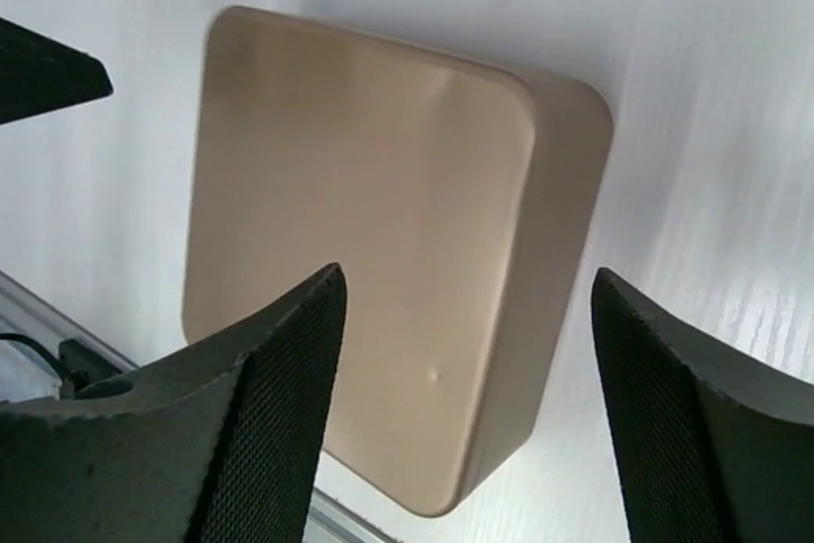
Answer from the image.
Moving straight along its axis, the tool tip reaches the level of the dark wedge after 76 mm.
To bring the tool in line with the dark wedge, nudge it left.
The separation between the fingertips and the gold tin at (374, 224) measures 96 mm.
